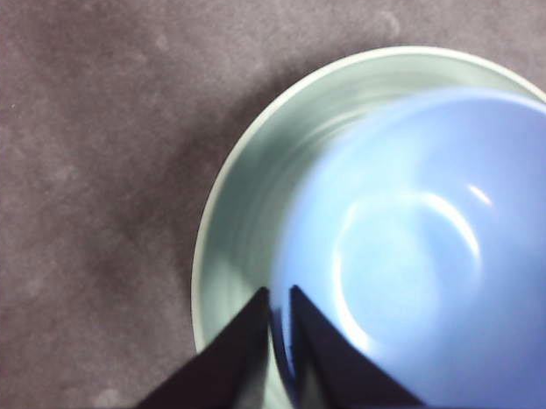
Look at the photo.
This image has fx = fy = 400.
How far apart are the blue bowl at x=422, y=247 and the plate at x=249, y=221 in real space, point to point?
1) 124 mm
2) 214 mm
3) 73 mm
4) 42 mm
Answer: 3
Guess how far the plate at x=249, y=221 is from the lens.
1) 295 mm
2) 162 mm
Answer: 2
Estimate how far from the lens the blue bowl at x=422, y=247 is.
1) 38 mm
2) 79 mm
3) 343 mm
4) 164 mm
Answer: 4
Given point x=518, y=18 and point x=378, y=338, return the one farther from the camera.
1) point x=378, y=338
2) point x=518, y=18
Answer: 2
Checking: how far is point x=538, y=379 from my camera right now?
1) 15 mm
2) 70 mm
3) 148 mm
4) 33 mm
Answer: 3
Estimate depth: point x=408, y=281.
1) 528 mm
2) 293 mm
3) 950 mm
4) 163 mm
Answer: 4
